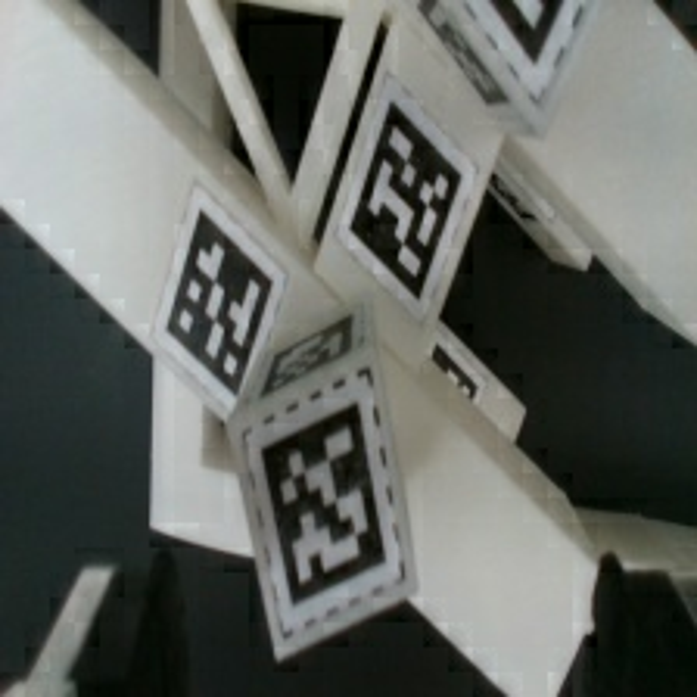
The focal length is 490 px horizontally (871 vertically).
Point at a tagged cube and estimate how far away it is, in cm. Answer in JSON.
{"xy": [325, 505], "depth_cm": 9.6}
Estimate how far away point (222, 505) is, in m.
0.203
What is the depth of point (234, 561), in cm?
24.0
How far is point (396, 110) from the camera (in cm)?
11.4
